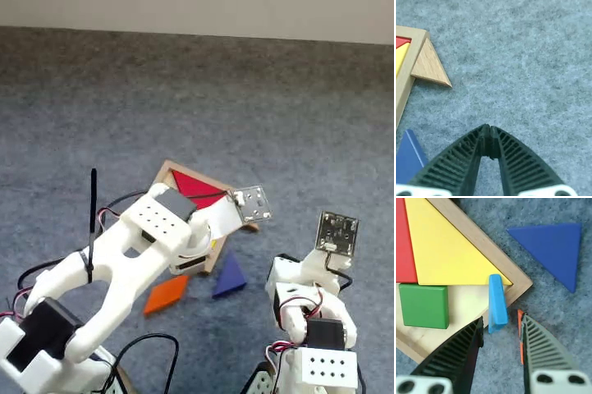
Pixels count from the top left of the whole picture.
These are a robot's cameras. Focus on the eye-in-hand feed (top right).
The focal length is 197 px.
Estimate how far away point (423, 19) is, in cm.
17.9
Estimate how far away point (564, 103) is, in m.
0.144
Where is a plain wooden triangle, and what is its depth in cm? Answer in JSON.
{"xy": [429, 66], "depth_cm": 15.5}
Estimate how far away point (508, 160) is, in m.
0.093
